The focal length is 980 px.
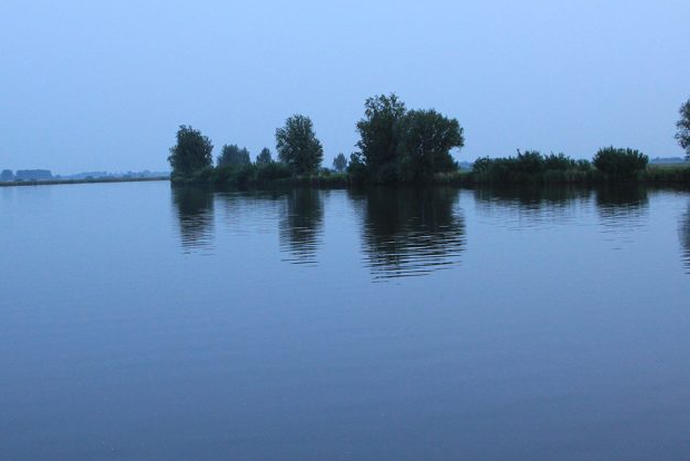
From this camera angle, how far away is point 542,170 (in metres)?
57.6

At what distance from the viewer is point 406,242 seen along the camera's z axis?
926 inches

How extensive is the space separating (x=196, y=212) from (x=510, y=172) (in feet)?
72.7

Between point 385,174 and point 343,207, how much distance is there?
24525 mm

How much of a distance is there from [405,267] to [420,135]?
48.4 m

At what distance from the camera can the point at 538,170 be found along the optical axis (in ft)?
189

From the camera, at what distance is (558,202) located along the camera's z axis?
3961 cm

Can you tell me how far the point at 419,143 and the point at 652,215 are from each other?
119 ft

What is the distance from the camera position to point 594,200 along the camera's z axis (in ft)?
130

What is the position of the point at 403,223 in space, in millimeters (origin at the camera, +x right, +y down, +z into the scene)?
(1823, -228, 30535)

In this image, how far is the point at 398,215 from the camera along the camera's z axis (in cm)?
3471

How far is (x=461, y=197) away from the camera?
4696 centimetres

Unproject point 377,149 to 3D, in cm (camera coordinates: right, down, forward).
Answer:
(227, -558, 6761)

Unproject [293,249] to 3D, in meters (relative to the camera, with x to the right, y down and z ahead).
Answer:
(-1.18, 0.44, 22.37)

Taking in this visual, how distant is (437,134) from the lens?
65271 mm

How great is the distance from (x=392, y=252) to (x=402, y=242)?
2.81 m

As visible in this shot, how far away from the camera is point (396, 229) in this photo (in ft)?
90.6

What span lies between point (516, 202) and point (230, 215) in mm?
11748
